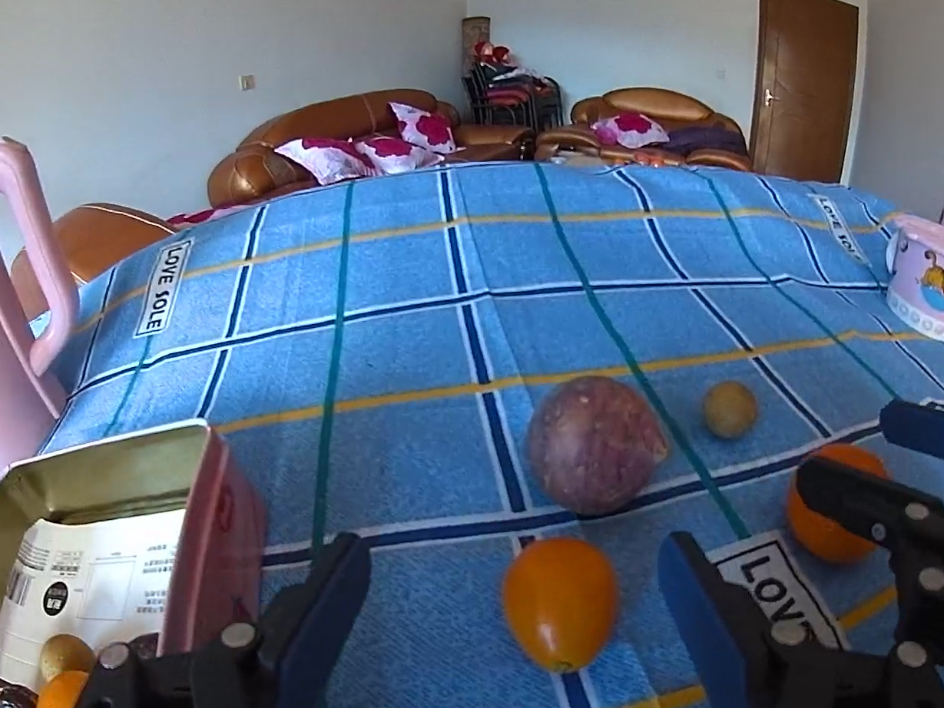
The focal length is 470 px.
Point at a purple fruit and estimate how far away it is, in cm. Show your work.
Location: (594, 453)
Edges: (538, 484), (649, 405)
Apparent size = sqrt((649 - 538)**2 + (484 - 405)**2) = 136 px
True size ~ 4.7 cm
Distance = focal length * true size / apparent size = 470 * 4.7 / 136 = 16.2 cm
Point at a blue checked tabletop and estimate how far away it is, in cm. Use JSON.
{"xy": [412, 292], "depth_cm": 28.4}
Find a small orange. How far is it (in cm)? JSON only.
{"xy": [560, 603], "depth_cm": 11.9}
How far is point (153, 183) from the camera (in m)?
1.55
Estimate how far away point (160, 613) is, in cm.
13.2
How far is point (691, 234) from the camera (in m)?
0.34
